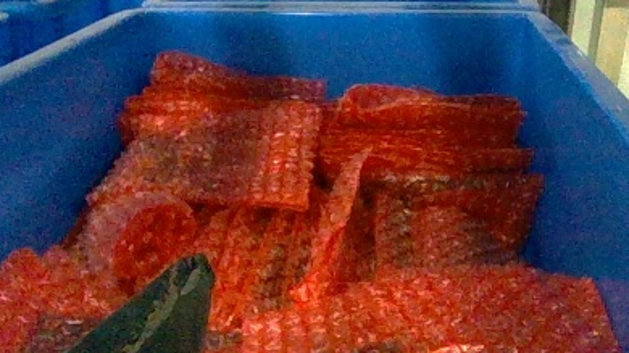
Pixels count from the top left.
the red bubble-wrap bags at (336, 266) ahead of fingertips along the tool axis: 17.6 cm
left or right from the fingertips to the red bubble-wrap bags at (336, 266): left
